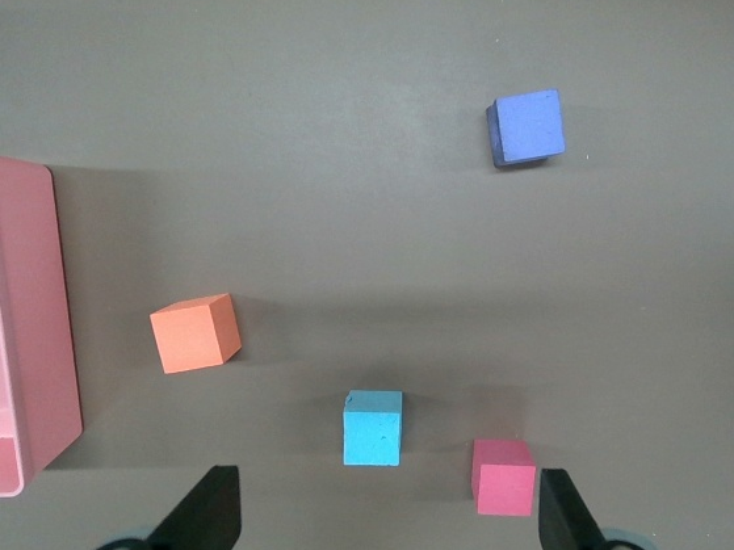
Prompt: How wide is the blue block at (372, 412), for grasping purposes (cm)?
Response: About 5.7 centimeters.

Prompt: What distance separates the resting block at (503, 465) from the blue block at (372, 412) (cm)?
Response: It comes to 14.9 centimeters.

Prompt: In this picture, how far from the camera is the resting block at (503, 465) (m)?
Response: 0.531 meters, roughly.

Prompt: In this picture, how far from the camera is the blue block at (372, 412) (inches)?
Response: Somewhere near 20.2 inches.

